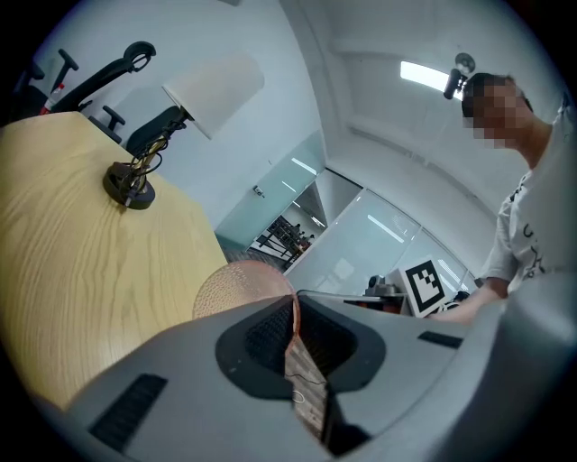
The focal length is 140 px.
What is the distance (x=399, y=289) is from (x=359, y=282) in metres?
1.830

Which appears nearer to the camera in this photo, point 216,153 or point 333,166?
point 216,153

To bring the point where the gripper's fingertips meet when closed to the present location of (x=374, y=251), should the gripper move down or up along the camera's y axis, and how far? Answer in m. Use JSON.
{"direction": "down", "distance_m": 0.248}

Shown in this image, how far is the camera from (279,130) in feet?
4.916

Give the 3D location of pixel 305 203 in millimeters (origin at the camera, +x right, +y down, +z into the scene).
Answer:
(458, -806, 4087)

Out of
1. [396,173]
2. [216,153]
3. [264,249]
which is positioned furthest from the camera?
[264,249]

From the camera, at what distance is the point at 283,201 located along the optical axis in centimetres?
235.0

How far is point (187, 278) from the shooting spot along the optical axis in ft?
0.665

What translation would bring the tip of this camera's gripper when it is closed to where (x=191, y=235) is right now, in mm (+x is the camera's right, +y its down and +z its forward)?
(-268, -40, 203)

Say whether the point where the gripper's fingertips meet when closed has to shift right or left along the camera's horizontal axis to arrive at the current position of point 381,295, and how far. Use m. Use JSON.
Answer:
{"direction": "right", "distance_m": 0.112}

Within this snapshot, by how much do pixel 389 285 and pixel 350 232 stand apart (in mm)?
1935

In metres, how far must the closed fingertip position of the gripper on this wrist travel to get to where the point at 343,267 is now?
1.898

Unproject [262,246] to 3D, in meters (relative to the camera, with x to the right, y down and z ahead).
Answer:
(-0.685, 0.426, 3.352)

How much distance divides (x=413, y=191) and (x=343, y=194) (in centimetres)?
136.7

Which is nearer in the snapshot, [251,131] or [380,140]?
[251,131]

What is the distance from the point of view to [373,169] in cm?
212.5

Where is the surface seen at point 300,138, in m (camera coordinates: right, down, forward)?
(0.153, -1.334, 1.765)

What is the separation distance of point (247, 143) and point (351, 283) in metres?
2.182

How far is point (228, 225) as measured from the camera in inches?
74.08

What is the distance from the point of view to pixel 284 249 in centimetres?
418.2

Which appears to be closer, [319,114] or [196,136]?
[196,136]

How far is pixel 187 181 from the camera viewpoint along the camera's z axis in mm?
1180

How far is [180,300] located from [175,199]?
34.9 centimetres

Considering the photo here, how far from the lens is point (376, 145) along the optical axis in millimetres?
2239

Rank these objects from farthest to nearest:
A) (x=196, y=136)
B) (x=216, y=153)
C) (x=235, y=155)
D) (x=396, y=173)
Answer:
(x=396, y=173), (x=235, y=155), (x=216, y=153), (x=196, y=136)

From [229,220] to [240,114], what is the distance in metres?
1.344

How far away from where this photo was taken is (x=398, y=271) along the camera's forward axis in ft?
0.450
